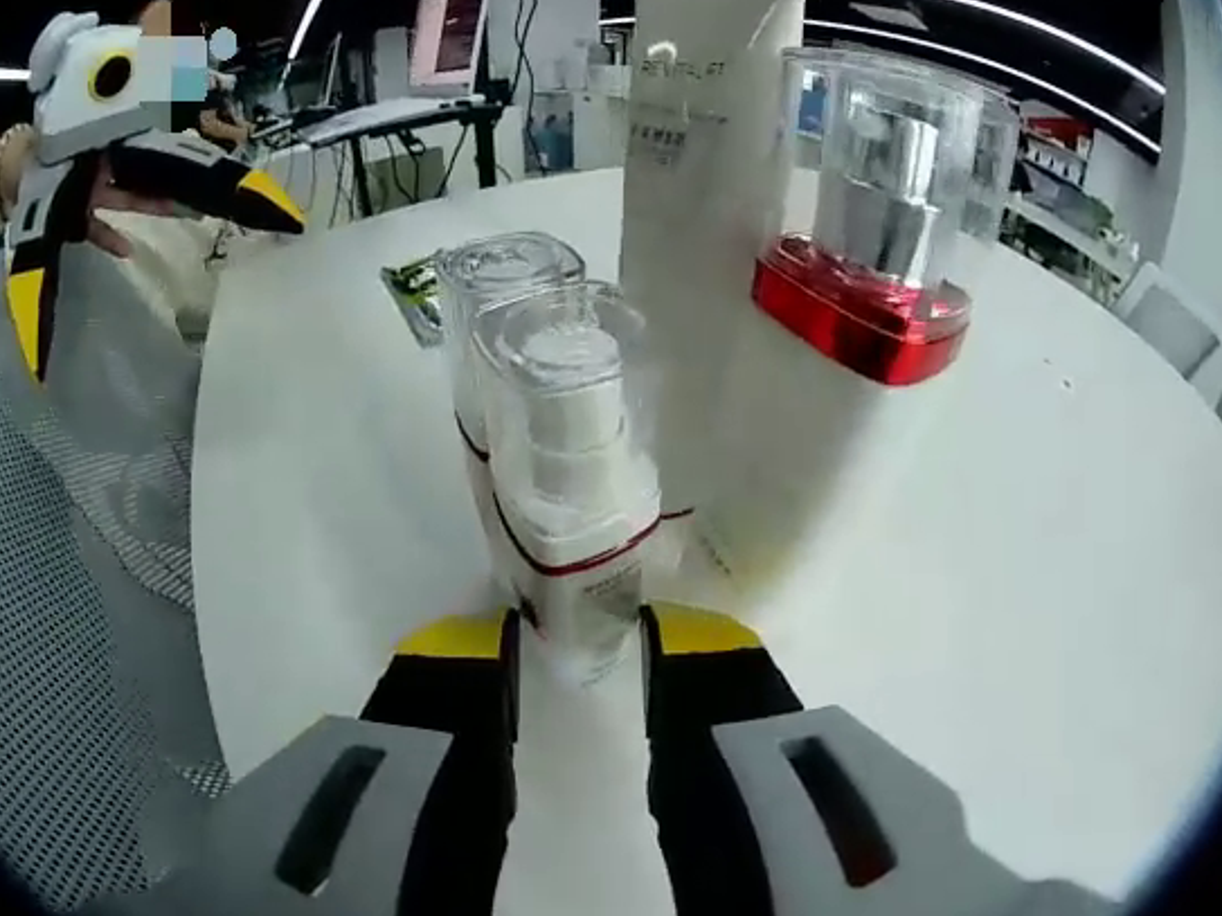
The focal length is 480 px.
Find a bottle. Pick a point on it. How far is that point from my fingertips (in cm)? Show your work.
Where the fingertips would meet: at (619, 595), depth ≈ 12.8 cm
Bottle: at (570, 374), depth ≈ 6.6 cm
Forward = object depth − fingertip depth = 6.6 − 12.8 = -6.2 cm
Right of the fingertips ≈ -1.3 cm
Down from the fingertips ≈ -5.9 cm
Total distance = √(forward² + right² + down²) = √((-6.2)² + (-1.3)² + (-5.9)²) = 8.7 cm
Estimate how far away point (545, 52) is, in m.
3.551
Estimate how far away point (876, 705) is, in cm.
11.8
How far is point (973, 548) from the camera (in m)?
0.161
